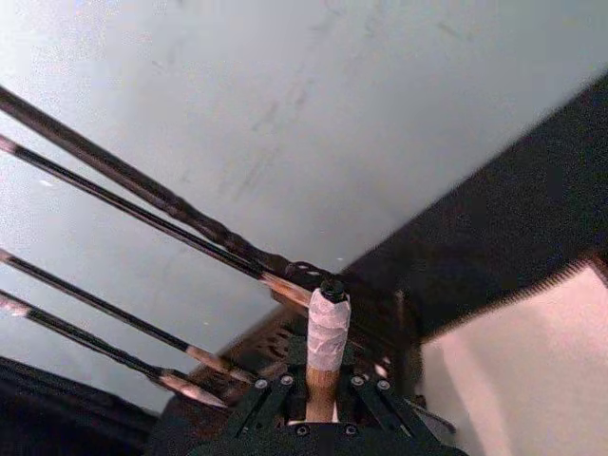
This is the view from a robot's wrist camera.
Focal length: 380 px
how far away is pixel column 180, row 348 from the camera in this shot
The depth is 0.319 metres.

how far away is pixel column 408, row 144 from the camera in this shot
The depth is 0.345 metres.

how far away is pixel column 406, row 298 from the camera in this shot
The depth is 0.301 metres.

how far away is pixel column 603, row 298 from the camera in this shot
The depth is 0.189 metres.

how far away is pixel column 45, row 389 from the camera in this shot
The depth is 0.906 metres.

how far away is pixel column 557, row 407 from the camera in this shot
The depth is 0.181 metres.

